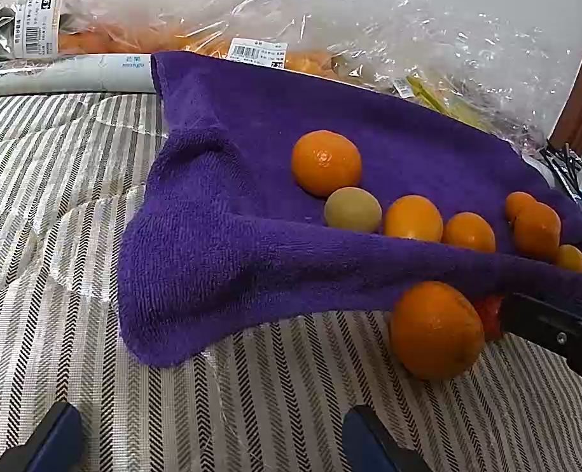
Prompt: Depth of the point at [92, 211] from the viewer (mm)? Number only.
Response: 173

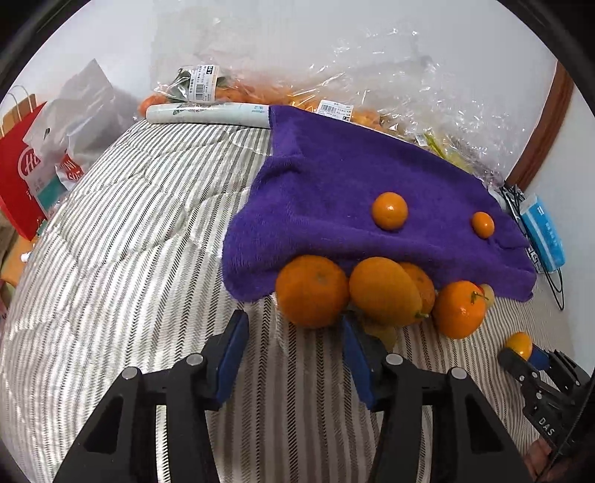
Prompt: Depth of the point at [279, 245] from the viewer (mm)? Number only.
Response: 120

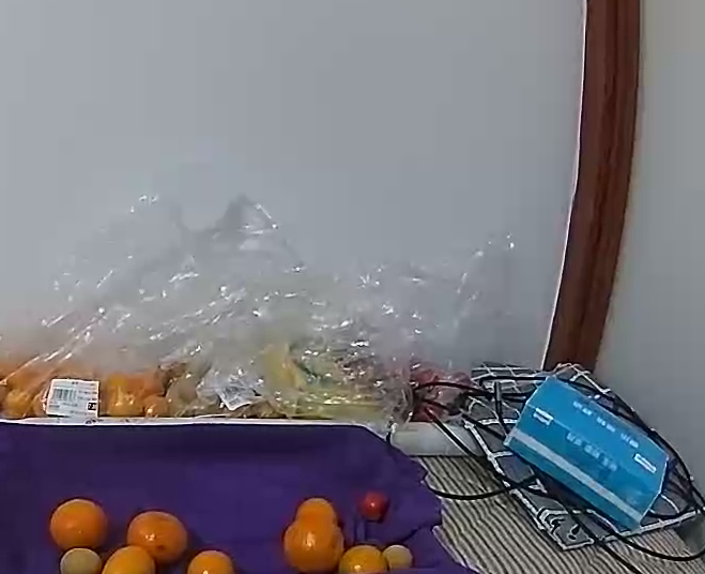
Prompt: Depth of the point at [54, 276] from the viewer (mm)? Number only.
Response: 605

